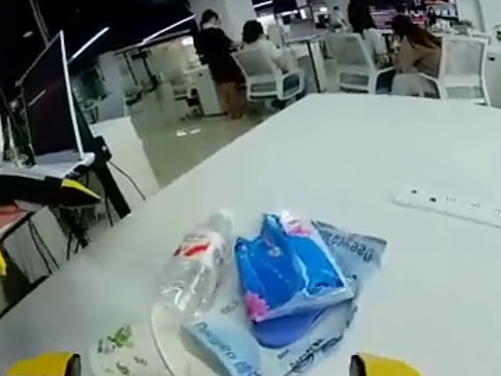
### If the white power strip and the bottle at (191, 273) were both pushed rightward across the camera's view, which of the bottle at (191, 273) or the white power strip would be in the lead?
(1) the bottle (2) the white power strip
2

### If the arm was aimed at the bottle at (191, 273) but stopped at the blue pack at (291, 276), on which side of its target did it miss, left or right?
(1) right (2) left
1

### In Hebrew reading order, which of the white power strip or the blue pack would be read last?
(1) the white power strip (2) the blue pack
2

